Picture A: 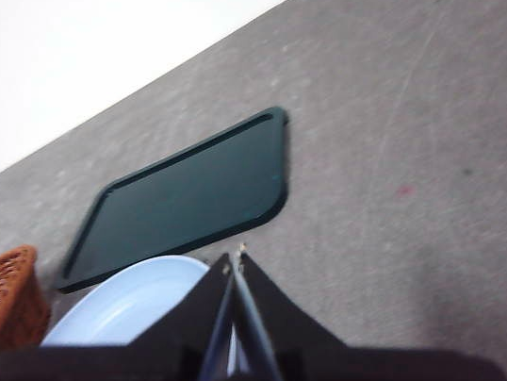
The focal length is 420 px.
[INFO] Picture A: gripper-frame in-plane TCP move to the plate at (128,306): 8.7 cm to the left and 14.9 cm down
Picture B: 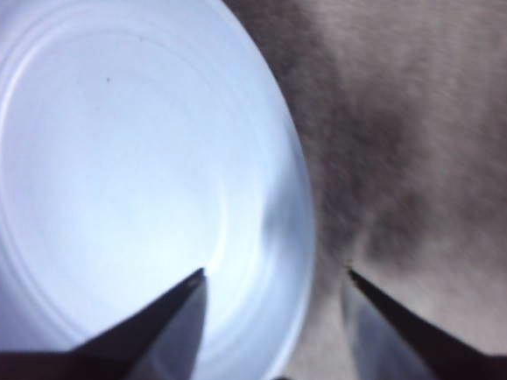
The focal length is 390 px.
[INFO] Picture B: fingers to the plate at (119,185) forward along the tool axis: 6.3 cm
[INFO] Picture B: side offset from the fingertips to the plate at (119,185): 7.0 cm to the left
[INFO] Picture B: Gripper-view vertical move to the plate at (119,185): up
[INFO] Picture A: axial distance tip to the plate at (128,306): 18.4 cm
